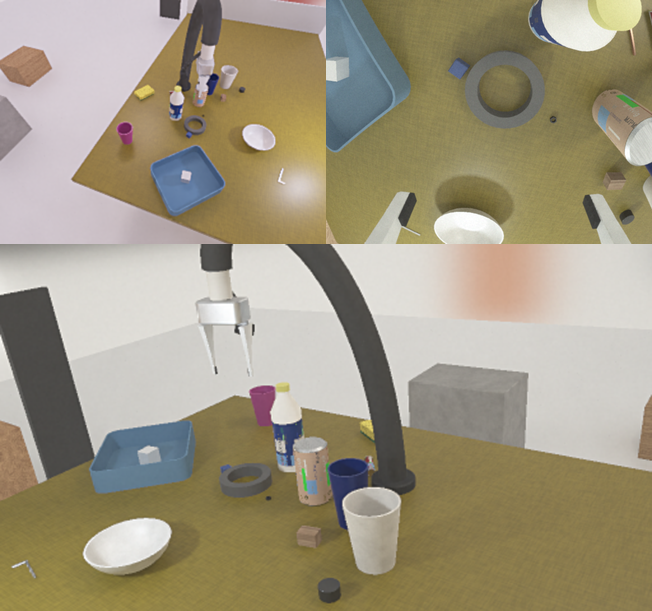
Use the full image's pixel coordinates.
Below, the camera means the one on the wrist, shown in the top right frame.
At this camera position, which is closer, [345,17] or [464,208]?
[345,17]

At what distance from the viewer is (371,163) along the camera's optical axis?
1.297ft

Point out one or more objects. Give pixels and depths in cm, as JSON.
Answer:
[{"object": "block", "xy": [459, 68], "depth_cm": 28.3}, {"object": "can", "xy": [630, 126], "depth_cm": 20.1}, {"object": "hex key", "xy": [632, 42], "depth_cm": 25.7}, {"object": "nut", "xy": [554, 121], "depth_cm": 32.3}, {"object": "bottle", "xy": [579, 22], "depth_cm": 12.1}]

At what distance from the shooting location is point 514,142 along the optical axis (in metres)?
0.346

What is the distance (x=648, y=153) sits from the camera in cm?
20.1

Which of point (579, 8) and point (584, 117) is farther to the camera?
point (584, 117)

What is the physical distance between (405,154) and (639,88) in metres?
0.430

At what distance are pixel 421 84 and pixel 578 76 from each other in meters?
0.240

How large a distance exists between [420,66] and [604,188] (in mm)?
411

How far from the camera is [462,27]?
0.916 feet

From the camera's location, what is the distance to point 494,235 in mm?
421

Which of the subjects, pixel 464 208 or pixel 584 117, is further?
pixel 464 208

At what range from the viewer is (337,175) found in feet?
1.401

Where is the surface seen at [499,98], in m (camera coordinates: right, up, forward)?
(0.016, 0.035, 0.318)

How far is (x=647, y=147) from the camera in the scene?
0.198 meters

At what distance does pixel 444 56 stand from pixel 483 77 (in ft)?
0.217

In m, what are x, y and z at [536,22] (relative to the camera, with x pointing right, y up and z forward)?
(0.048, 0.101, 0.195)

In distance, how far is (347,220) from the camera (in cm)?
50.7
